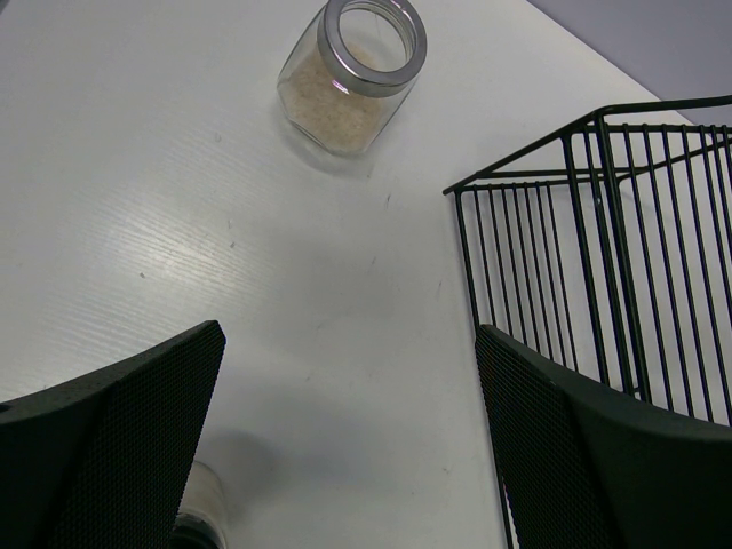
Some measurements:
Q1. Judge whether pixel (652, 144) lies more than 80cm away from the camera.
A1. No.

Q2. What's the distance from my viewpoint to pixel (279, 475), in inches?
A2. ~12.8in.

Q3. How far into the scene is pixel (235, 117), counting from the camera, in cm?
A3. ~33.6cm.

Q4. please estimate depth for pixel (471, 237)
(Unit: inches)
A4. ~15.6in.

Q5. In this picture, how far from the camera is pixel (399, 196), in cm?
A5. ~37.6cm.

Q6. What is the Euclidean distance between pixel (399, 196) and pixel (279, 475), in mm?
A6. ~237mm.

